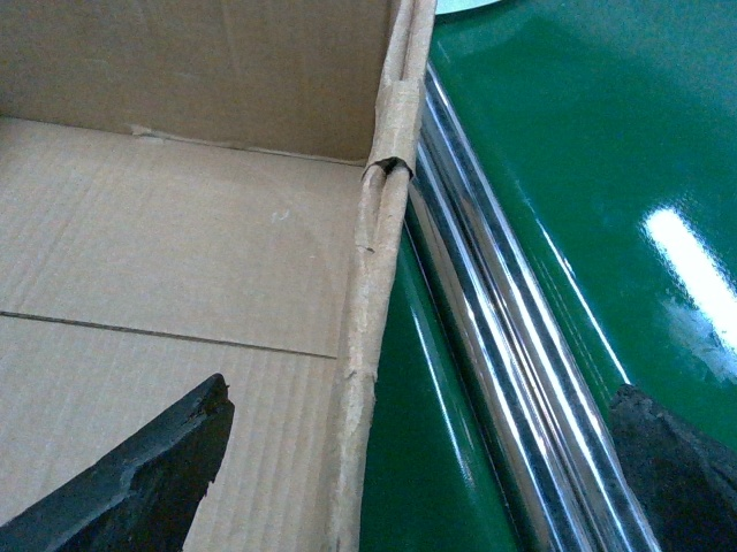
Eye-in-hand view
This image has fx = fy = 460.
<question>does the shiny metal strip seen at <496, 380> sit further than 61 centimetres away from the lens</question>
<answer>No.</answer>
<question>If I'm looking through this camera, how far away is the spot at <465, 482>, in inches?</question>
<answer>I'd say 10 inches.</answer>
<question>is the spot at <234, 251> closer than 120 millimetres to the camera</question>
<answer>No.</answer>
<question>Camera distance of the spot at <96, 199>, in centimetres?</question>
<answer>Roughly 30 centimetres.</answer>
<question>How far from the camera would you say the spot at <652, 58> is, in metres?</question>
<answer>Maybe 0.44 metres.</answer>
